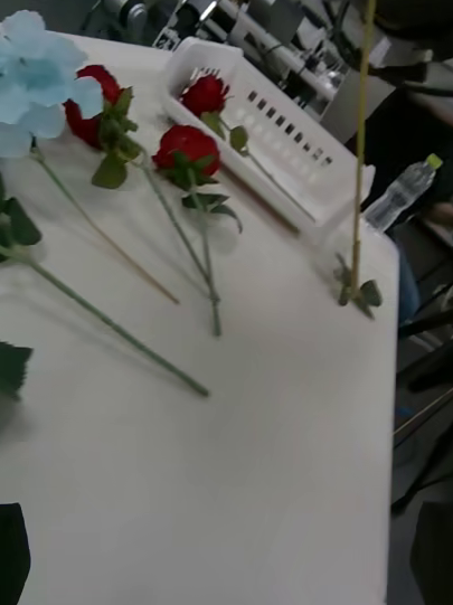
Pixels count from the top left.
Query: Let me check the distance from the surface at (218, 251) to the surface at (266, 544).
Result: 32.6 cm
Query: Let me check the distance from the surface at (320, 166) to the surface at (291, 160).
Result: 6.0 cm
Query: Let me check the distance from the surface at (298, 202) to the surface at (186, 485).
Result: 58.7 cm
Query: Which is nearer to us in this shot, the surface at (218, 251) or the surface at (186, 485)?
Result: the surface at (186, 485)
